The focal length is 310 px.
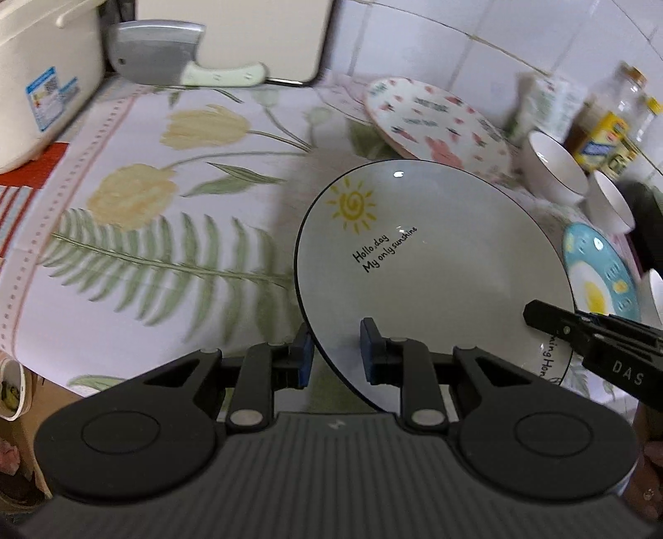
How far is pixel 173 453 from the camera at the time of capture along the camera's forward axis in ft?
0.15

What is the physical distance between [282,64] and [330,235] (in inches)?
11.10

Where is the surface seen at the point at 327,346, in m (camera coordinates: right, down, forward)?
(-0.003, 0.042, 0.142)

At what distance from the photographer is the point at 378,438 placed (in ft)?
0.18

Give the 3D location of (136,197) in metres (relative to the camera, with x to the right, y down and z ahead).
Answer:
(-0.182, -0.054, 0.238)

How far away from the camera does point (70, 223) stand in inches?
8.27

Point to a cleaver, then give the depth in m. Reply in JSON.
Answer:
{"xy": [166, 54], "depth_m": 0.297}

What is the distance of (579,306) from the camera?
28.2 cm

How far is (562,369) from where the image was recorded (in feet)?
0.48

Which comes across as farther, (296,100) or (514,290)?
(296,100)

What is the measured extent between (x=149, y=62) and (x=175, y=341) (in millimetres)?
363

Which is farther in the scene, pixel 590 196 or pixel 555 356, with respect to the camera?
pixel 590 196

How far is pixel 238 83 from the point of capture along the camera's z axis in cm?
33.2

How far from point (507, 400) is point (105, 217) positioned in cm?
30.5

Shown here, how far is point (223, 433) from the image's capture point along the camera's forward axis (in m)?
0.06

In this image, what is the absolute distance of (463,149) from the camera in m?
0.36

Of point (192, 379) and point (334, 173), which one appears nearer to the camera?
point (192, 379)

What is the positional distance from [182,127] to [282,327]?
0.795ft

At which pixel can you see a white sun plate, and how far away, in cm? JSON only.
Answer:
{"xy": [430, 265], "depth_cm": 21.3}
